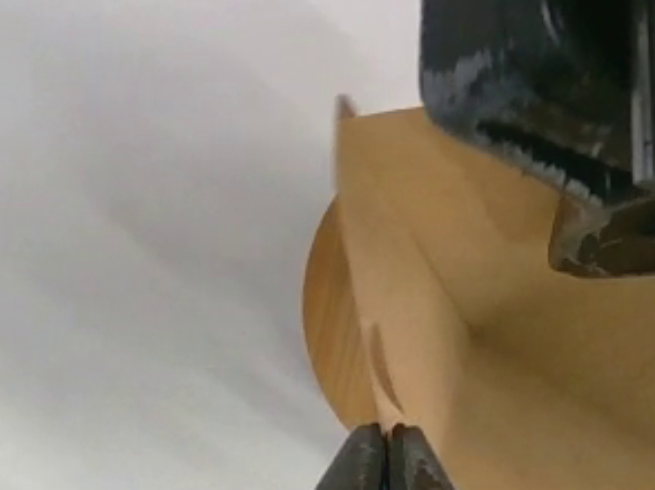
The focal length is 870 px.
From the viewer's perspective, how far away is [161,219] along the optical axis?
0.369 m

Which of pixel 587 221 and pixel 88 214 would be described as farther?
pixel 88 214

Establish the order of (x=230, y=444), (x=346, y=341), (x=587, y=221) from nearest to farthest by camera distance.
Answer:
(x=587, y=221) → (x=346, y=341) → (x=230, y=444)

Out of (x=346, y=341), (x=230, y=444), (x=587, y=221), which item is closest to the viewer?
(x=587, y=221)

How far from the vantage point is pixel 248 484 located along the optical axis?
0.361m

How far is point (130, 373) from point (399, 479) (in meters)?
0.266

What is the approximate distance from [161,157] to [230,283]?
5.9 centimetres

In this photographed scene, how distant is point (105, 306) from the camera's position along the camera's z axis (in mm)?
364

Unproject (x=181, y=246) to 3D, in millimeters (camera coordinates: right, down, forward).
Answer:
(-60, 1, 368)

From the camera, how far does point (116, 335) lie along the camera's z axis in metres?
0.364

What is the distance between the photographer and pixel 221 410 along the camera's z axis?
0.363m

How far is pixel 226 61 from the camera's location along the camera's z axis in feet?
1.235

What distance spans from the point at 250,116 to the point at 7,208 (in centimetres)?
10.5

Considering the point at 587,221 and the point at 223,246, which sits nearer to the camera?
the point at 587,221

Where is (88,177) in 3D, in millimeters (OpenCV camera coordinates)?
(-97, -27, 369)

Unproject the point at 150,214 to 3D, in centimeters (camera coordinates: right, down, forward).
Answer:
(-7.2, -1.2, 36.9)

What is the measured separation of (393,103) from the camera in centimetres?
37.9

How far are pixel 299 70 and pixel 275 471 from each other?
6.66 inches

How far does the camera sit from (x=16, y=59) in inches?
14.61

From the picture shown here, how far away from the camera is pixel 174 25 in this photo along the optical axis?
376mm

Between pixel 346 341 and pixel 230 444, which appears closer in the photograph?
pixel 346 341

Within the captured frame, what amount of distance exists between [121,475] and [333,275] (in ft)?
0.490

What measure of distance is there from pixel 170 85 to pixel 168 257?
2.79 inches
